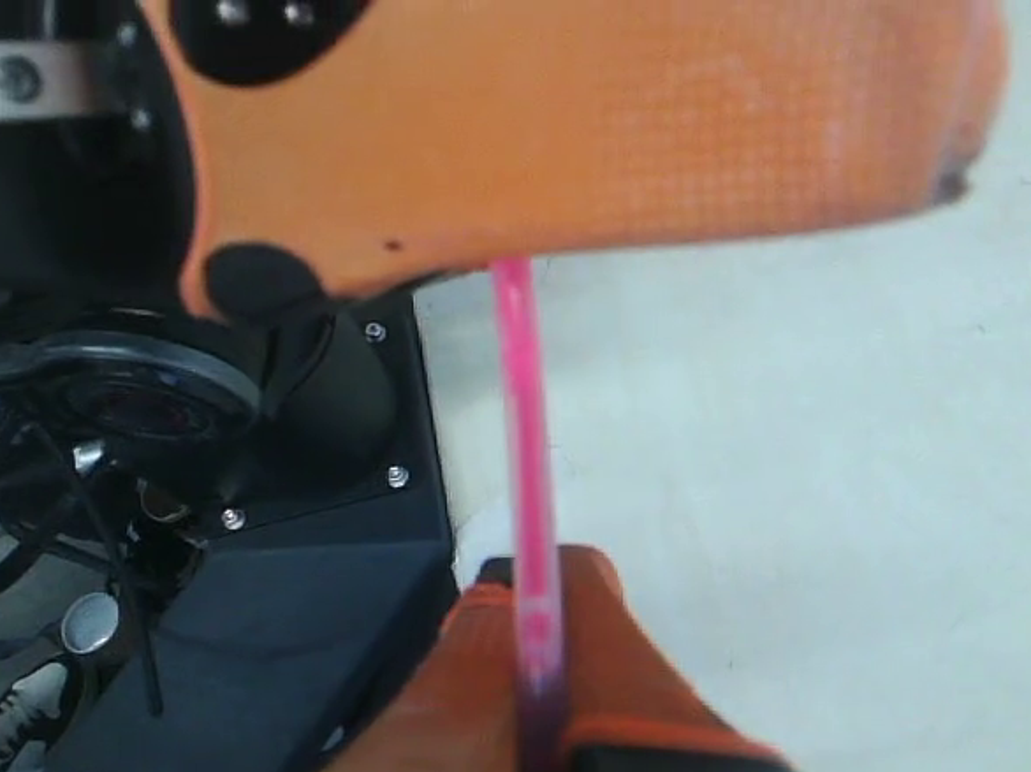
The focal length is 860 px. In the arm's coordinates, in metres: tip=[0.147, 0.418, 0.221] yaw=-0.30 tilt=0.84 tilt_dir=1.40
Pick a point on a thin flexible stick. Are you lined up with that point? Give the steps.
Thin flexible stick: at (539, 611)
Spot straight below the gripper: (608, 758)
Error right in the picture ≈ 0.003 m
Error up in the picture ≈ -0.004 m
Picture right, in the arm's axes = (cos(yaw), sin(yaw)) = (cos(-0.30), sin(-0.30)) = (0.955, -0.296)
Picture up, in the arm's axes = (-sin(yaw), cos(yaw)) = (0.296, 0.955)
Move = error right × picture right + error up × picture up = 0.003 × (0.955, -0.296) + (-0.004) × (0.296, 0.955) = (0.002, -0.005) m
New position = tip + move = (0.147, 0.418) + (0.002, -0.005) = (0.149, 0.413) m
Distance to move = √(0.002² + (-0.005)²) = 0.005 m
Lined up (within 0.02 m)? 0.005 < 0.02, so yes
